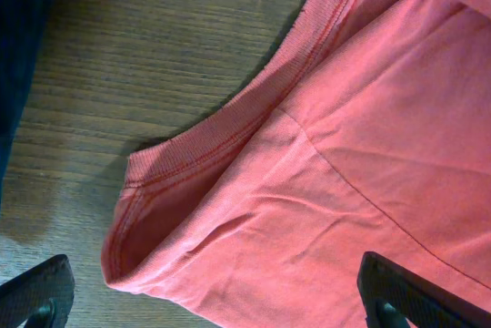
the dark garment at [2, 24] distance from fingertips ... 12.0 centimetres
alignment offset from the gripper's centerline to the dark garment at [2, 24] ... 8.1 centimetres left; 7.1 centimetres up
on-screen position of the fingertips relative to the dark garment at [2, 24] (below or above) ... below
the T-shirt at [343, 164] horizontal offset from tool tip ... 7.1 centimetres right
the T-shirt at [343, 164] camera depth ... 16.5 centimetres
